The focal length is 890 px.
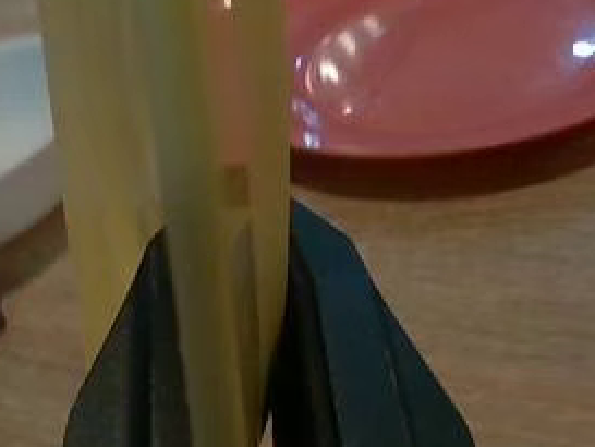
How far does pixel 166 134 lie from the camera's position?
6.7cm

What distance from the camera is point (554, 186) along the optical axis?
32.0 centimetres

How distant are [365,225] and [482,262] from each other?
0.147ft

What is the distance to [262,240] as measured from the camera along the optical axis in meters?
0.085

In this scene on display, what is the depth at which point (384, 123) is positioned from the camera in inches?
14.58

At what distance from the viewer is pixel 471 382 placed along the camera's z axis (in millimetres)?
265

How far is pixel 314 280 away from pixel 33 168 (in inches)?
11.27

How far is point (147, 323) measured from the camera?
0.263 ft

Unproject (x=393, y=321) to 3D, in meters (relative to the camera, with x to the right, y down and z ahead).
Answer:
(0.008, 0.009, 0.086)

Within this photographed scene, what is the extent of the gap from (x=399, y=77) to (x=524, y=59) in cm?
5.0

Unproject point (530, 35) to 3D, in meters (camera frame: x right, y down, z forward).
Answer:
(0.096, -0.079, 0.393)

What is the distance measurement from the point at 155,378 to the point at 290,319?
17 millimetres

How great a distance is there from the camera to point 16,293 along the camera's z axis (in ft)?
1.120

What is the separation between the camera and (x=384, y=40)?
42.2 cm

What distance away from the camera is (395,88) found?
0.390m

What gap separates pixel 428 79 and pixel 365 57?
3.8 cm

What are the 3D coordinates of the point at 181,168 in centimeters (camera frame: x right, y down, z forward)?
(-0.9, -0.4, 6.8)
